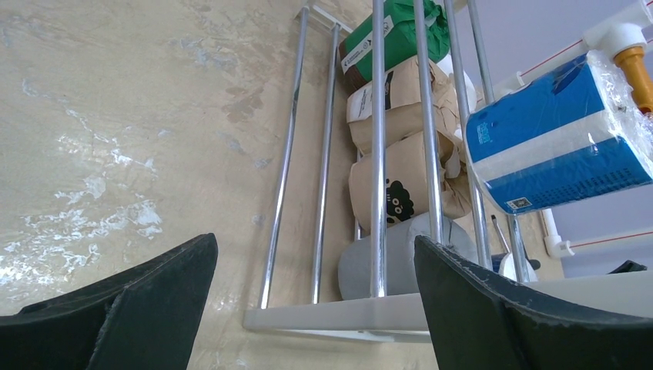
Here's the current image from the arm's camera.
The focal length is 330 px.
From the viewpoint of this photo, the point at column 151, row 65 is 355 millimeters away.
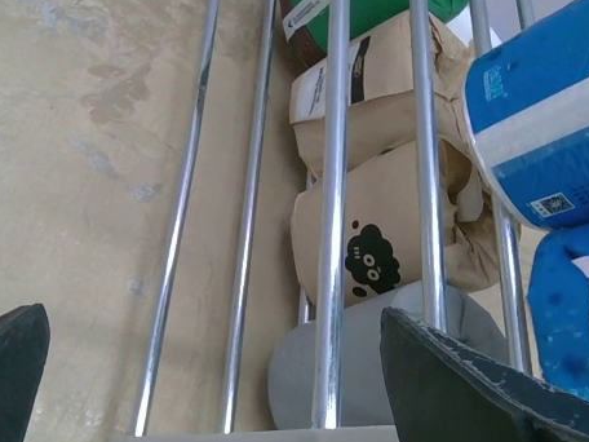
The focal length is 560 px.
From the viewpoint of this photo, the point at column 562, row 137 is 265 millimeters away.
